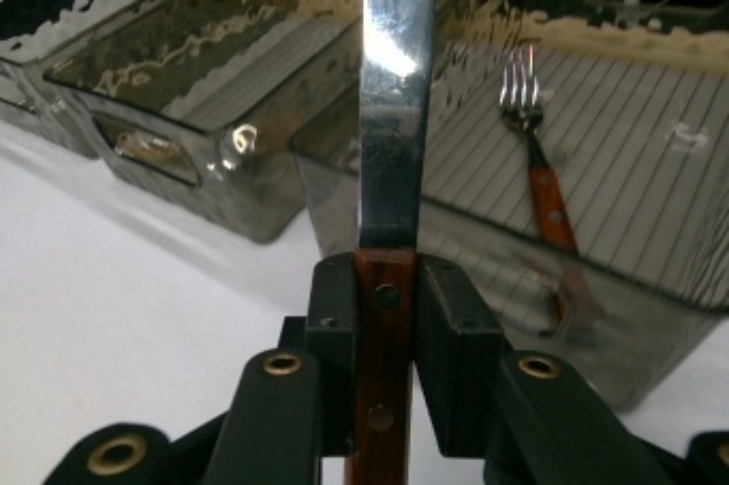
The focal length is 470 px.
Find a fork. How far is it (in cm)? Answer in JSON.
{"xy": [522, 107], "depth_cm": 29.3}
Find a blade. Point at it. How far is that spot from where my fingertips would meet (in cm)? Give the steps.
Where the fingertips would meet: pixel (374, 283), depth ≈ 11.2 cm
Blade: pixel (396, 73), depth ≈ 7.8 cm
Ahead = object depth - fingertip depth = 7.8 - 11.2 = -3.4 cm
Right of the fingertips ≈ 0.1 cm
Down from the fingertips ≈ -3.7 cm
Distance = √(ahead² + right² + down²) = √((-3.4)² + 0.1² + (-3.7)²) = 5.0 cm
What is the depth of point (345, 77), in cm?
25.5
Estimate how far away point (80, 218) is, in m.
0.302
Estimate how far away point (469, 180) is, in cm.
26.2
